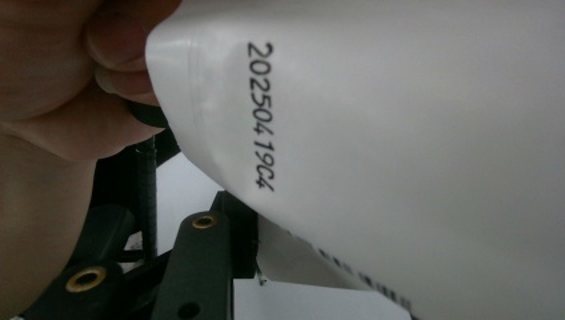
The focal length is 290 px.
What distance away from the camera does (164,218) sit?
12.33 inches

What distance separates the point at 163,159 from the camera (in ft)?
1.32

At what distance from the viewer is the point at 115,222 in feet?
0.96

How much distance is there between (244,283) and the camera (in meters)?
0.21

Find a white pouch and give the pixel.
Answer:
(399, 134)

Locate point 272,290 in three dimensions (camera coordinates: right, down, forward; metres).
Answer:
(-0.006, 0.088, 0.195)

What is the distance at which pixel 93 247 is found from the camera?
27.0 centimetres

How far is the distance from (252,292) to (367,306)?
7.8 centimetres

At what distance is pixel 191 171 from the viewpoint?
0.35 m

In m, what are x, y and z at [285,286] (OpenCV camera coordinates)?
(0.003, 0.084, 0.193)

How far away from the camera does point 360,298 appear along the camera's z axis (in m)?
0.17

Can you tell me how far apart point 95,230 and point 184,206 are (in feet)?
0.29

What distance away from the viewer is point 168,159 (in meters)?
0.40
